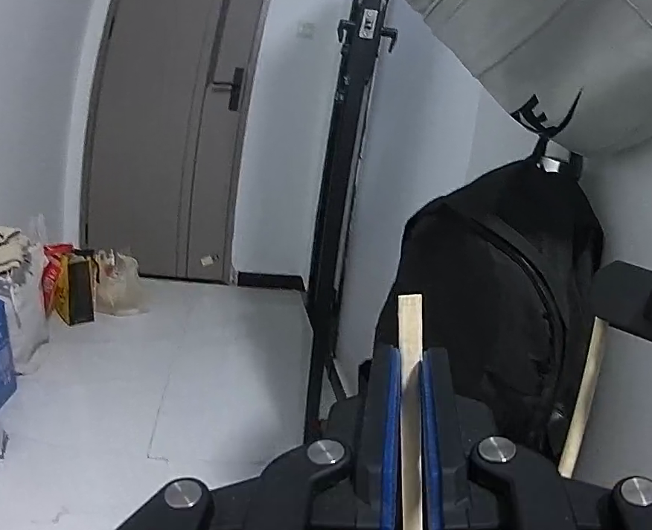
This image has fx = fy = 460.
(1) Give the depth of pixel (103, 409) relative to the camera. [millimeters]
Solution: Approximately 1107 mm.
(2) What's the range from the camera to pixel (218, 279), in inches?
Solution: The camera is 92.7 in from pixel (218, 279).
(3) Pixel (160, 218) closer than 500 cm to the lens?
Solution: yes
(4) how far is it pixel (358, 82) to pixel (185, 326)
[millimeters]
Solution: The distance is about 1279 mm.
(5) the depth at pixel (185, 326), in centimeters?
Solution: That's 175.1 cm.
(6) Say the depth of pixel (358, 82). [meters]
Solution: The depth is 0.781 m.
